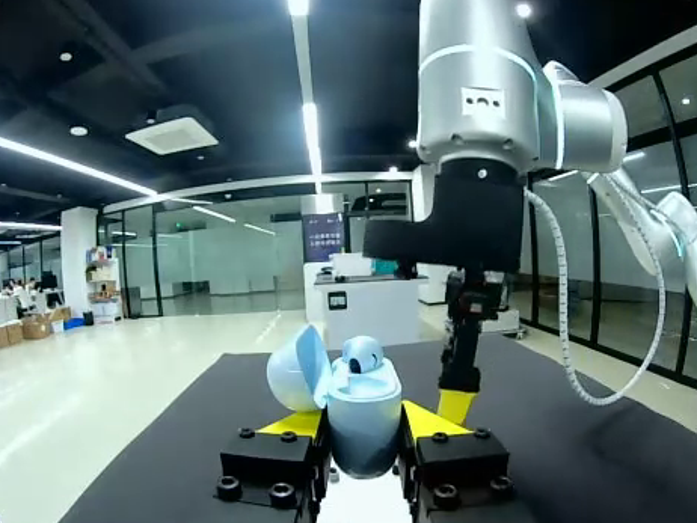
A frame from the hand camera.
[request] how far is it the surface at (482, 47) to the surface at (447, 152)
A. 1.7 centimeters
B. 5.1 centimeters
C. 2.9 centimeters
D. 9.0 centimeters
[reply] D
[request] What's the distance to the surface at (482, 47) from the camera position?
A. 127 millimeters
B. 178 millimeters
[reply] B
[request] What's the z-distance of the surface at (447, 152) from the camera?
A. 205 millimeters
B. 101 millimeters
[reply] A
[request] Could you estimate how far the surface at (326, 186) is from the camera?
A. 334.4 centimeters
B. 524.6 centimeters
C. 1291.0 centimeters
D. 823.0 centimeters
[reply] B
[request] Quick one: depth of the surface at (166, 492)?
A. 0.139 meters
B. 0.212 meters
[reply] B
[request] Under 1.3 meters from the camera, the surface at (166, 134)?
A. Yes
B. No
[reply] B
